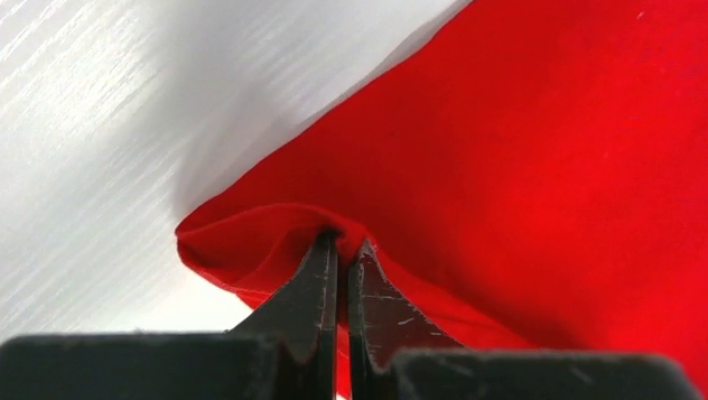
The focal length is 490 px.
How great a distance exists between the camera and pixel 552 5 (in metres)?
0.189

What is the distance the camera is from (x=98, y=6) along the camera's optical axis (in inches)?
5.89

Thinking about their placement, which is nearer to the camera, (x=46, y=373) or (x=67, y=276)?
(x=46, y=373)

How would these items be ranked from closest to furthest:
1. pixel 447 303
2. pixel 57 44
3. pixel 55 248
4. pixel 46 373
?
1. pixel 46 373
2. pixel 57 44
3. pixel 55 248
4. pixel 447 303

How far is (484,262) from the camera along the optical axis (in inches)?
8.99

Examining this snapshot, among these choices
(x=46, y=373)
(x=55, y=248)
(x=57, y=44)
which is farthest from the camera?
(x=55, y=248)

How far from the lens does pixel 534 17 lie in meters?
0.190

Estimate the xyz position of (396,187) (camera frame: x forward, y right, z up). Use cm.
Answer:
(20.1, 1.7, 0.5)

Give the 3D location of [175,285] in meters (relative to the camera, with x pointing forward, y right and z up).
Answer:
(0.195, -0.073, -0.035)

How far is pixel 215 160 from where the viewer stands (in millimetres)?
179

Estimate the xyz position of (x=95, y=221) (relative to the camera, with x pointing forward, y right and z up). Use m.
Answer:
(0.176, -0.096, -0.008)

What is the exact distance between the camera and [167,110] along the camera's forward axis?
168 mm

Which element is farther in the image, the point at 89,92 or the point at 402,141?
the point at 402,141

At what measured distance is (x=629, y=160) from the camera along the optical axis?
23.0cm

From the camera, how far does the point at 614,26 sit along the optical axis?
0.655 feet

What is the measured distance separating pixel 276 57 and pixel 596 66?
0.135m

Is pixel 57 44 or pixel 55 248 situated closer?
pixel 57 44

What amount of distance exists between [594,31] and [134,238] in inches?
7.94

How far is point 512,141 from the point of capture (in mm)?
209

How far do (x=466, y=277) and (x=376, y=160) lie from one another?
2.96 inches

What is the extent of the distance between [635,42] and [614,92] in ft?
0.072

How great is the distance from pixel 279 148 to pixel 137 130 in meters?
0.051

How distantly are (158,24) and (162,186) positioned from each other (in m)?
0.058
